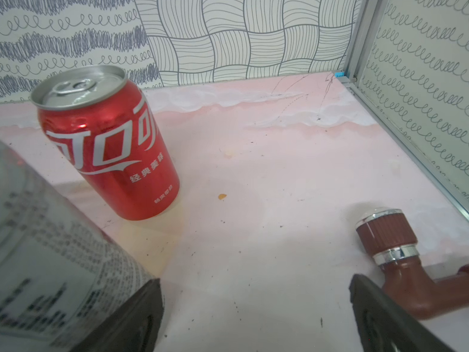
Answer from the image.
the silver can left/right of gripper:
left
